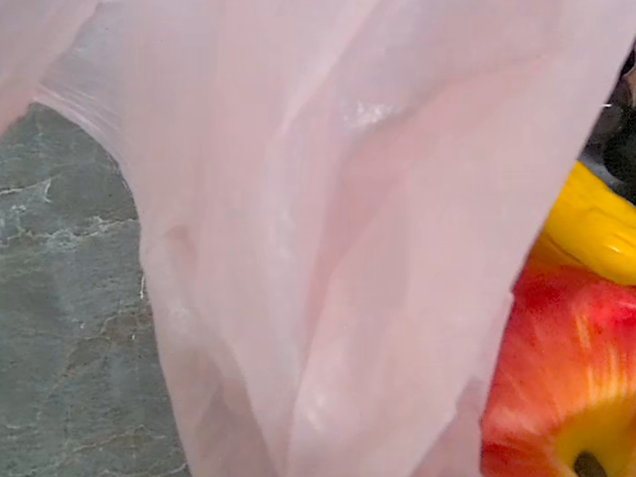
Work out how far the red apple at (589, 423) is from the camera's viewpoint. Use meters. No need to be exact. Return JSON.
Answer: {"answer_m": 0.10}
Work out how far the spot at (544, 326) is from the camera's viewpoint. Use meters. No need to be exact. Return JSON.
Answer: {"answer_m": 0.10}
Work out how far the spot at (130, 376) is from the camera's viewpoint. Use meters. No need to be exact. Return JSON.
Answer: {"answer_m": 0.17}
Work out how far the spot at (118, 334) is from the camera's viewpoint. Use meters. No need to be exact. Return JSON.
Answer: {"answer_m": 0.17}
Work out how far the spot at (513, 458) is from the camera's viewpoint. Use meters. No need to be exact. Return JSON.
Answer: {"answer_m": 0.10}
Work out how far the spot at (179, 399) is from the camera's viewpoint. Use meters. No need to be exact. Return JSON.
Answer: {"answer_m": 0.16}
